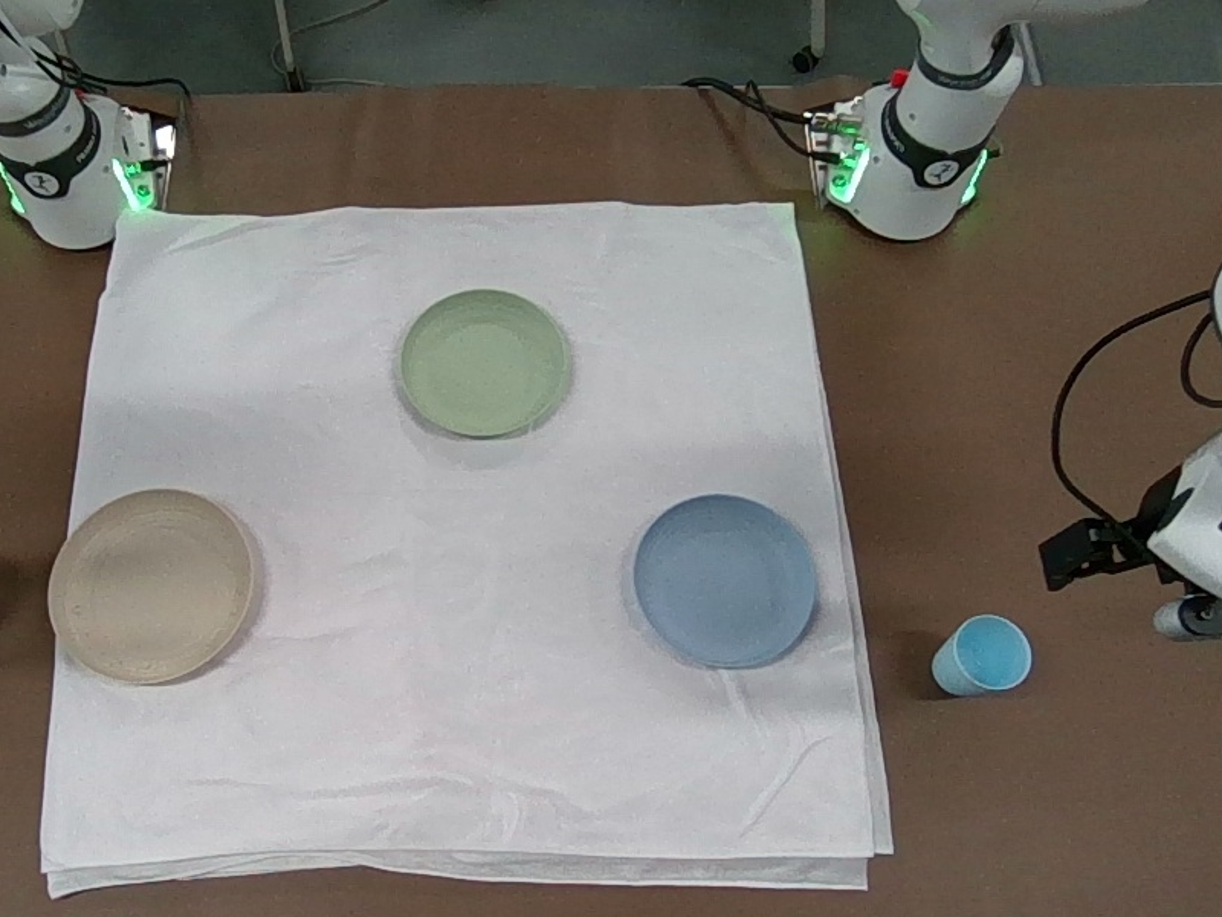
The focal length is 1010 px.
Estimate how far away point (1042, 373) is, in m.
1.204
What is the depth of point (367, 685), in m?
1.079
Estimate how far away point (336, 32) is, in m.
2.470
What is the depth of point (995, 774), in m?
1.041
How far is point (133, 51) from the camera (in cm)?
245.3
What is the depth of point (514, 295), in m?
1.232
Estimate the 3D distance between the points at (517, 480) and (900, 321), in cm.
51.7
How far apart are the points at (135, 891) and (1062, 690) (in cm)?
98.9
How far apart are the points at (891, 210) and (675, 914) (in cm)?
87.7
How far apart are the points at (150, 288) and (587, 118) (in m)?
0.611
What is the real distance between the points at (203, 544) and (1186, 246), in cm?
126.9
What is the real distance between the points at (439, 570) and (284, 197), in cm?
56.0
